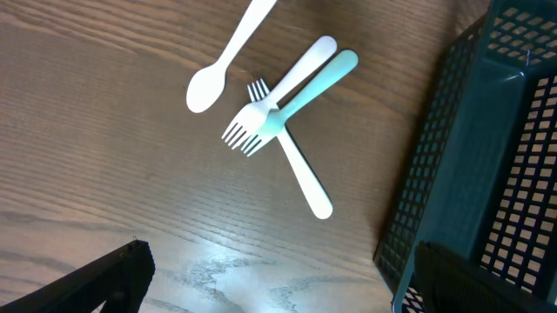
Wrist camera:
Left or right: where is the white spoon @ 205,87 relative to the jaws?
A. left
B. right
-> A
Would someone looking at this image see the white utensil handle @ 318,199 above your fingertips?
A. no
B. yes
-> B
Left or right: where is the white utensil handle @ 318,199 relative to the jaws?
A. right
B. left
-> A
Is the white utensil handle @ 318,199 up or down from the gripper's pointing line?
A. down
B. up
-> A
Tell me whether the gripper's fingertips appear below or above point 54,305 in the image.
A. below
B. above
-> B
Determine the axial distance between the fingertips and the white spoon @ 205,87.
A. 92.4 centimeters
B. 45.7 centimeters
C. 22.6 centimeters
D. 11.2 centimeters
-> C
